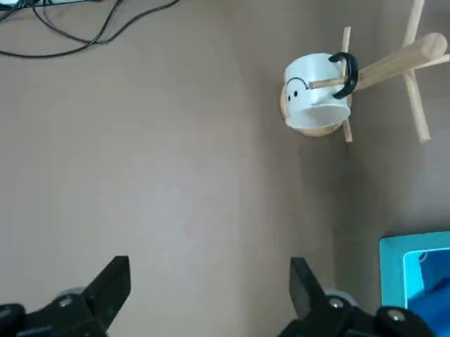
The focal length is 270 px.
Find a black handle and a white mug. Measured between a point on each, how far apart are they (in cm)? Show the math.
Black handle: at (350, 83), depth ≈ 35.7 cm
White mug: at (313, 108), depth ≈ 38.3 cm
Gap across the image ≈ 4.9 cm
Depth gap = 38.3 − 35.7 = 2.6 cm
Straight-line distance = √(gap across the image² + depth gap²) = √(4.9² + 2.6²) = 5.5 cm
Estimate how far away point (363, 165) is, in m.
0.607
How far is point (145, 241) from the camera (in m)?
0.621
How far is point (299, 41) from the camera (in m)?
0.576
